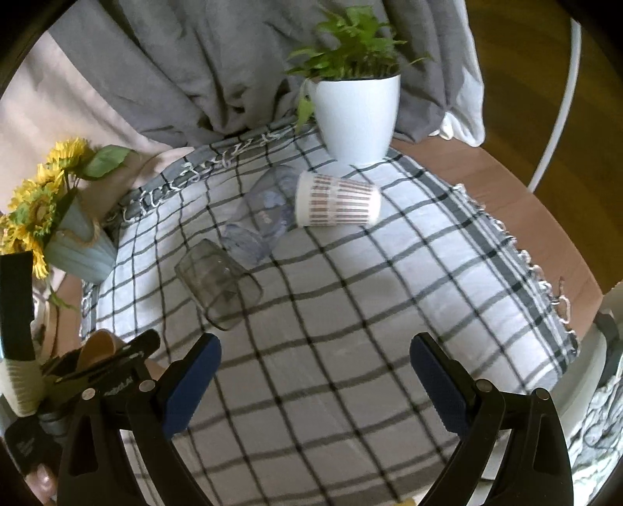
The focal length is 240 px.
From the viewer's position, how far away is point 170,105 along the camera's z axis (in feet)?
0.96

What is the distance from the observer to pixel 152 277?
0.32 metres

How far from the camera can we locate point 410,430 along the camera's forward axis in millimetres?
175

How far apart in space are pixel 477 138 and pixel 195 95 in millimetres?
559

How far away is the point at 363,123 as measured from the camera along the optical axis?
0.952 ft

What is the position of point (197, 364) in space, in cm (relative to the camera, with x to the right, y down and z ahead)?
(-4.8, 3.9, 8.3)

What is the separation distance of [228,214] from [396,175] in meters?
0.27

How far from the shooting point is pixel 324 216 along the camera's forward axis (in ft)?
0.89

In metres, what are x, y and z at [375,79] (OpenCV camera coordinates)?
(0.076, -0.236, 0.227)

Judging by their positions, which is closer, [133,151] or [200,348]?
[200,348]

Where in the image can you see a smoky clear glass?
(218,284)

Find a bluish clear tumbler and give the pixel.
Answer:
[261, 218]

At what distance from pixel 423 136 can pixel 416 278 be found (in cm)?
30.8

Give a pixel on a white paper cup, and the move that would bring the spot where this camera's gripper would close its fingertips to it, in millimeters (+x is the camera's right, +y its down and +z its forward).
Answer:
[337,204], offset (24, -106, 132)

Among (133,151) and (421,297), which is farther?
(133,151)

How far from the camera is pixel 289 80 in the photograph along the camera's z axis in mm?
385

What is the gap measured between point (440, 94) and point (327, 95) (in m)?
0.22

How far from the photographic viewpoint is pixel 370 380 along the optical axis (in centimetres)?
20.8

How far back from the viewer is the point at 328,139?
13.84 inches

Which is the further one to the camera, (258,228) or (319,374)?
(258,228)
